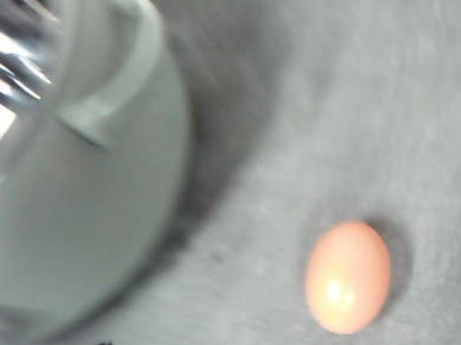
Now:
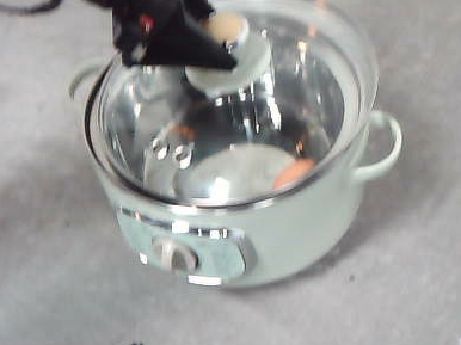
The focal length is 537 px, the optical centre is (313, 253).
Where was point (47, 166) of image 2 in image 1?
out of view
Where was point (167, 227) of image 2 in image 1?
out of view
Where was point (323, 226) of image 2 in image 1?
[106, 212]
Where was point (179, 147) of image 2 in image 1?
out of view
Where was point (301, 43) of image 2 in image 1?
out of view
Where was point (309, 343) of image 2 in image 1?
out of view
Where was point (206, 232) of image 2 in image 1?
out of view
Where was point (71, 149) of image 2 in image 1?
out of view
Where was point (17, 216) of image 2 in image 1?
out of view
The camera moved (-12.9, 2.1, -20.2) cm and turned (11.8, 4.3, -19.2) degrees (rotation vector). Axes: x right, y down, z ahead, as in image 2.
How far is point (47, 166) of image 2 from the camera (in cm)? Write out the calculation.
Match in image 1: out of view, so can't triangulate
Depth ~ 60.2 cm
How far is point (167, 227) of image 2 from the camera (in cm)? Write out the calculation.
Match in image 1: out of view, so can't triangulate
Depth ~ 41.8 cm
